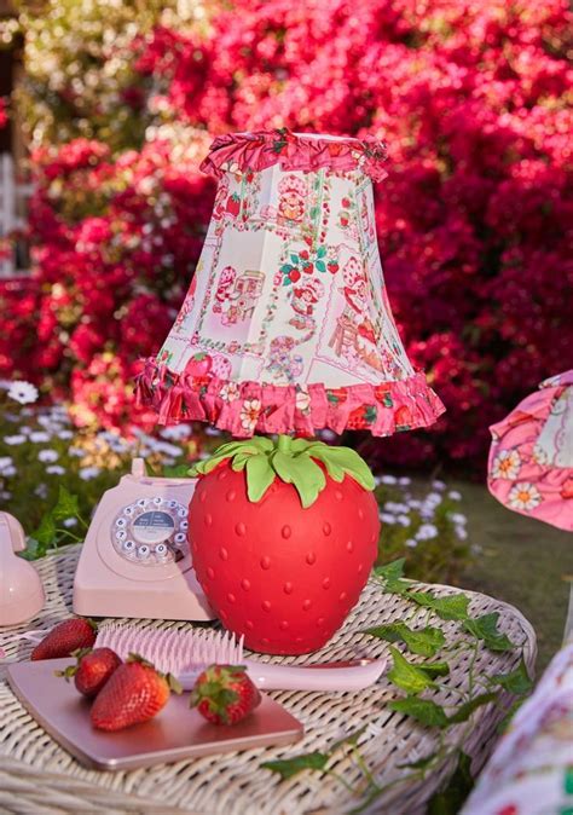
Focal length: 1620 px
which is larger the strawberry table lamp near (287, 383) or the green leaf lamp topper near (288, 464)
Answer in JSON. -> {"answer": "strawberry table lamp"}
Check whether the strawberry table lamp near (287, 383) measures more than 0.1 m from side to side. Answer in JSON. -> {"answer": true}
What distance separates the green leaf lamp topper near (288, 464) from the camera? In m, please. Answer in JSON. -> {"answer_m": 1.32}
